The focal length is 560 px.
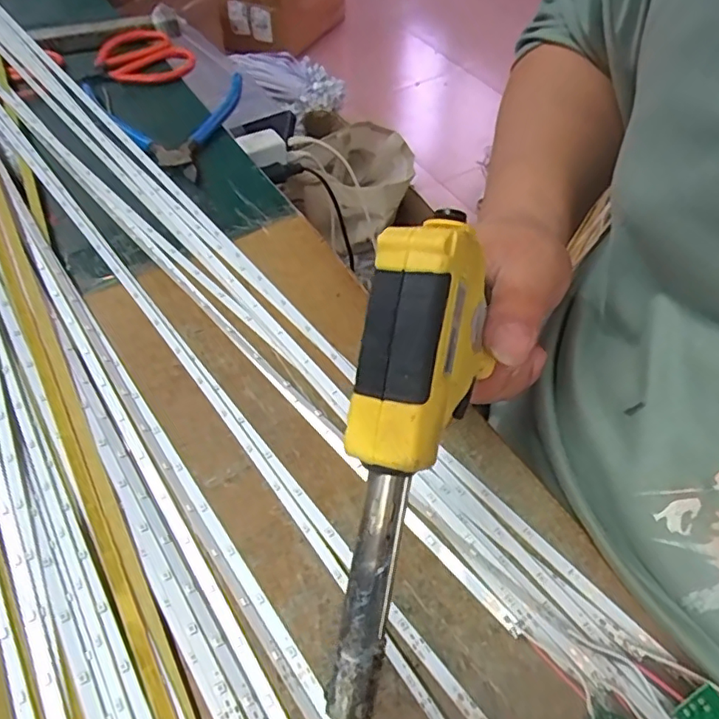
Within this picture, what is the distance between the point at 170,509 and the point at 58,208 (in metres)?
0.238

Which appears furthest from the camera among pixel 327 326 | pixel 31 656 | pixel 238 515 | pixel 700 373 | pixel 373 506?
pixel 327 326

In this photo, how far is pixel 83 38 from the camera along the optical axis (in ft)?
1.649

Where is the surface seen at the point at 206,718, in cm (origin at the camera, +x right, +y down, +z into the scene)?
(-5.8, 13.7, 21.5)

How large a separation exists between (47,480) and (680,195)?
0.983 feet

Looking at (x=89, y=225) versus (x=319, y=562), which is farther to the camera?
(x=89, y=225)

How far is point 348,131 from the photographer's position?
2.758 feet

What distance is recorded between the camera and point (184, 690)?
21.8 centimetres

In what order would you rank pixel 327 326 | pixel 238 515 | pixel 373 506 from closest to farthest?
pixel 373 506 → pixel 238 515 → pixel 327 326

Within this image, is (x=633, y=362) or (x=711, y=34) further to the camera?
(x=633, y=362)

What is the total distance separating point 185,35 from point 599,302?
1.555 ft

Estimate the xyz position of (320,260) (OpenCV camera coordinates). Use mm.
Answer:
(-25, -64, 364)

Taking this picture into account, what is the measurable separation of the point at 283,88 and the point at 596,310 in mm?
984

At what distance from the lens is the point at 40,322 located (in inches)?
12.33

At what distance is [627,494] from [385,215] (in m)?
0.625

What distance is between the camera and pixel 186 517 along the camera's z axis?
0.855 ft

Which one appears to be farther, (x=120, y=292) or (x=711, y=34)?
(x=120, y=292)

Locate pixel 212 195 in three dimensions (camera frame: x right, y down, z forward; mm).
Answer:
(-105, -117, 400)

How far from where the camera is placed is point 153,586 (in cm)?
23.9

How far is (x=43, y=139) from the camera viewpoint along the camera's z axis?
41.1cm

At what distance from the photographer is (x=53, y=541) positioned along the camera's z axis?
0.798 feet

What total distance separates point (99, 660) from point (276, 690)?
69mm

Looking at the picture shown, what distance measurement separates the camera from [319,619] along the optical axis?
23.9cm
